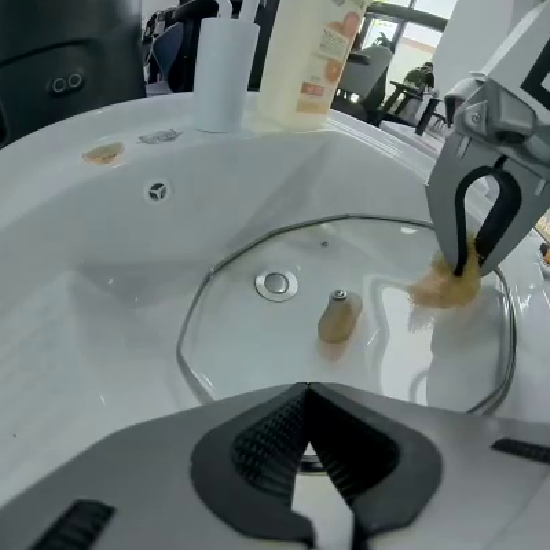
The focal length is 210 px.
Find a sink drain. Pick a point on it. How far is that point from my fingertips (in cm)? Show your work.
Where the fingertips would meet: pixel (320, 377), depth ~ 11.0 cm
Sink drain: pixel (275, 285), depth ~ 28.4 cm
Forward = object depth - fingertip depth = 28.4 - 11.0 = 17.4 cm
Right of the fingertips ~ -5.0 cm
Down from the fingertips ~ -5.0 cm
Total distance = sqrt(forward**2 + right**2 + down**2) = sqrt(17.4**2 + (-5.0)**2 + (-5.0)**2) = 18.8 cm
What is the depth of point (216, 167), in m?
0.187
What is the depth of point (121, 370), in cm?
12.2
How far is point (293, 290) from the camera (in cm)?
28.6
